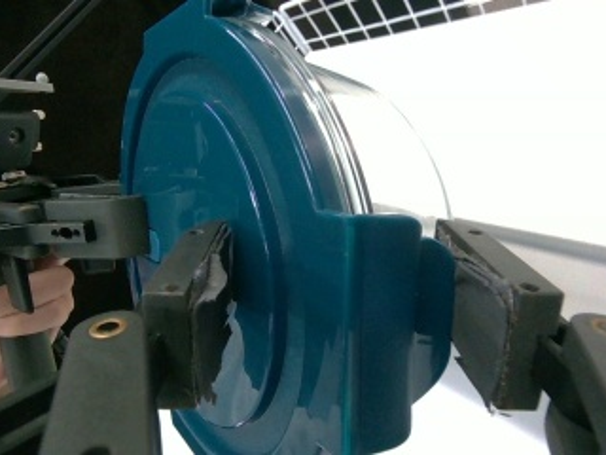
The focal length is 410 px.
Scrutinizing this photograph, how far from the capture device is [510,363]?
0.07 meters

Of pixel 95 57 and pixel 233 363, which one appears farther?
pixel 95 57

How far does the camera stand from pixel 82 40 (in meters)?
1.00

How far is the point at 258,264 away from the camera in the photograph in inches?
3.46

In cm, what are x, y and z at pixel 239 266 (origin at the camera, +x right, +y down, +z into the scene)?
(-1.5, 0.9, 9.5)

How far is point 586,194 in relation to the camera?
0.35 meters

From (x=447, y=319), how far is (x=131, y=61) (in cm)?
122.3

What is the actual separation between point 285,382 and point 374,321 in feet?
0.10

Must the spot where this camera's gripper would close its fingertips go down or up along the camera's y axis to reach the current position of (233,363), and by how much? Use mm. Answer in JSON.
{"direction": "down", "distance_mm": 30}

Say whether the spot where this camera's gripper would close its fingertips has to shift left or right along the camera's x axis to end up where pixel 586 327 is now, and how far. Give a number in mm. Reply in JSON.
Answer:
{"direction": "right", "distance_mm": 38}

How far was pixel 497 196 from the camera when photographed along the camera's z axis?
1.320ft

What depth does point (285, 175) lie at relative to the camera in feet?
0.26

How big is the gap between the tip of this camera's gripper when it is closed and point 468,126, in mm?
345

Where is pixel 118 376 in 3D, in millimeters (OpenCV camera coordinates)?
(-24, 20, 54)

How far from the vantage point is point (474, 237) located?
8.9 cm

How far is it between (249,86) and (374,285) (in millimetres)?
48

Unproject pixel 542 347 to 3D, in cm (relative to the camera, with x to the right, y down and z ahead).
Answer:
(4.0, 2.0, 6.9)

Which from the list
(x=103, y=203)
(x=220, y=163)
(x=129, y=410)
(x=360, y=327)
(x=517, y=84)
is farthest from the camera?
(x=517, y=84)

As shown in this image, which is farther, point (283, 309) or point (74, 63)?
point (74, 63)

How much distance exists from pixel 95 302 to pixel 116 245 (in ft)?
3.64

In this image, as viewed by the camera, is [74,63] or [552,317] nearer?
[552,317]

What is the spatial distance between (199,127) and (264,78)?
0.03m

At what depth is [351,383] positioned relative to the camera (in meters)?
0.07

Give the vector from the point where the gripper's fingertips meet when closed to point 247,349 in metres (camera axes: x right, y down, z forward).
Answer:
(-0.020, 0.023, -0.014)

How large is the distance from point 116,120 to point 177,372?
47.18 inches

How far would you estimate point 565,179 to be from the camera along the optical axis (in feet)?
1.18

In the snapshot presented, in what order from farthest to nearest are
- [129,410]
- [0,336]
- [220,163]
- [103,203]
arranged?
[0,336], [103,203], [220,163], [129,410]
